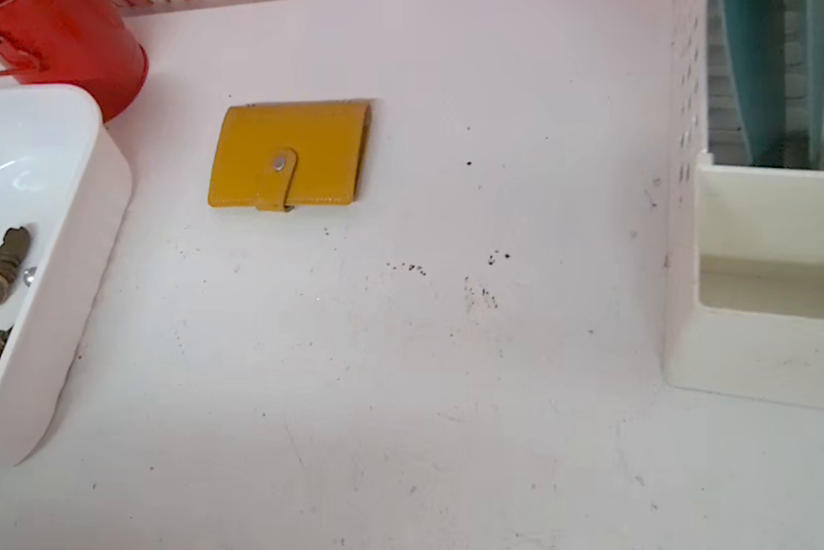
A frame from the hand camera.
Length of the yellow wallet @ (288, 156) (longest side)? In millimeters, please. Estimated 106 mm.
